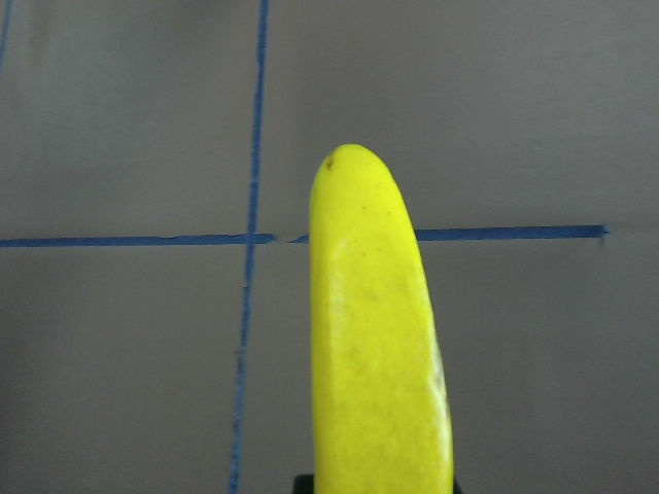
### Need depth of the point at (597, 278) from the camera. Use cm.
36.7 cm.

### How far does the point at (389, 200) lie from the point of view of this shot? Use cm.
14.4 cm.

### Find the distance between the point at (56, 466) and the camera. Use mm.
493 mm.

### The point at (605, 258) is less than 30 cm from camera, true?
No.

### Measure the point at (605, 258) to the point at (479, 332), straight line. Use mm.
112 mm.

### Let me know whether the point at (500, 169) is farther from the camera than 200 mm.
Yes.

